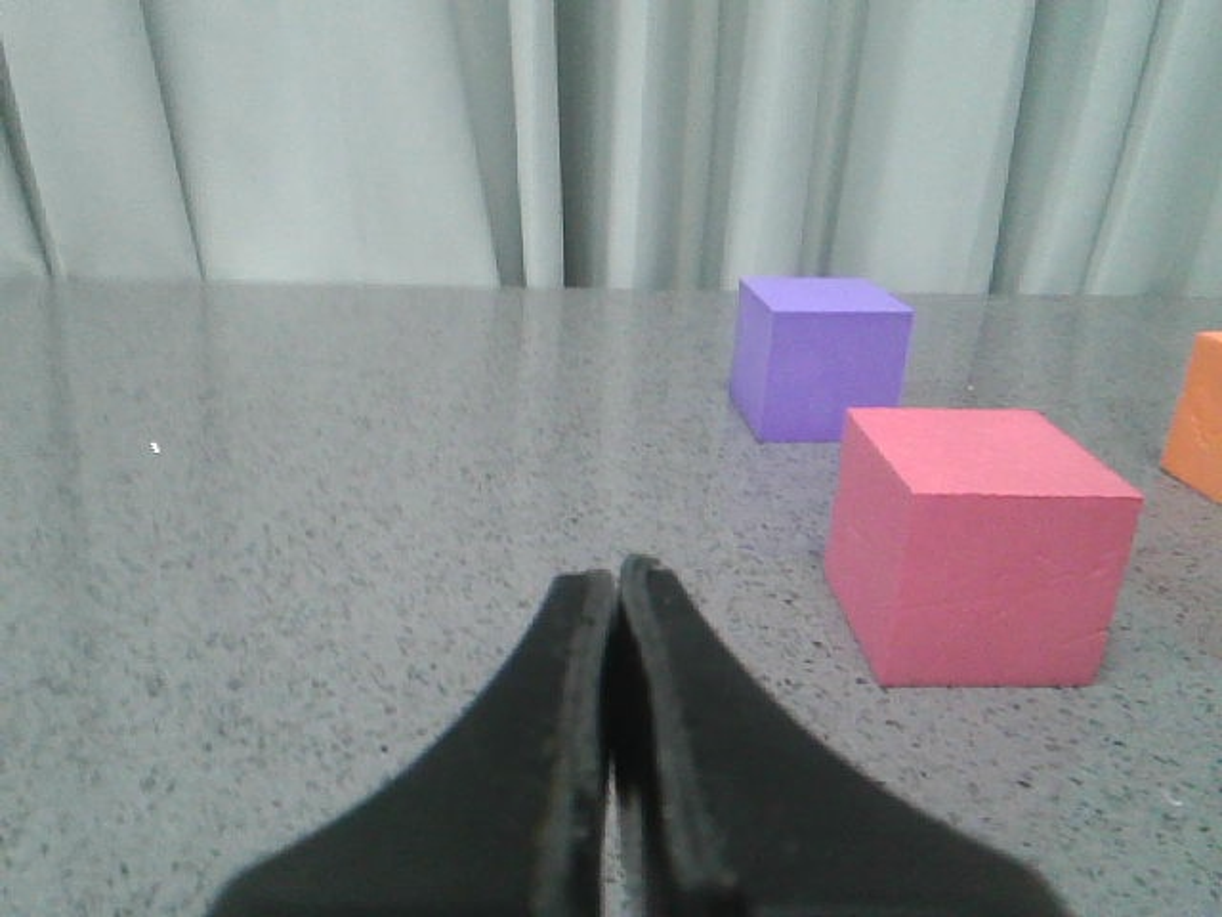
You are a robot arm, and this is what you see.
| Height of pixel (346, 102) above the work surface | 11.7 cm. |
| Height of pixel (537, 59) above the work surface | 14.7 cm. |
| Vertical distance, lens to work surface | 16.0 cm. |
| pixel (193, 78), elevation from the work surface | 12.8 cm. |
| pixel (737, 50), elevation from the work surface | 15.7 cm. |
